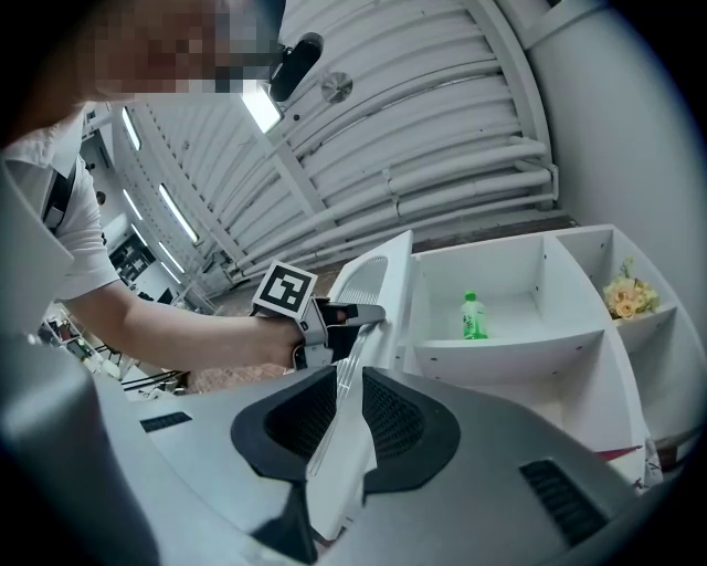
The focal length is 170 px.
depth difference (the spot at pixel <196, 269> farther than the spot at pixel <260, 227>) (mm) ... 1303
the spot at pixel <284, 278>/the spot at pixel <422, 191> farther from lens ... spot at pixel <422, 191>
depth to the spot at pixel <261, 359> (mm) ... 188
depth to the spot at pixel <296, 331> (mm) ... 199
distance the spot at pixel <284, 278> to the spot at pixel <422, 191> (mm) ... 1293
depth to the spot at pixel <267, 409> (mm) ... 56
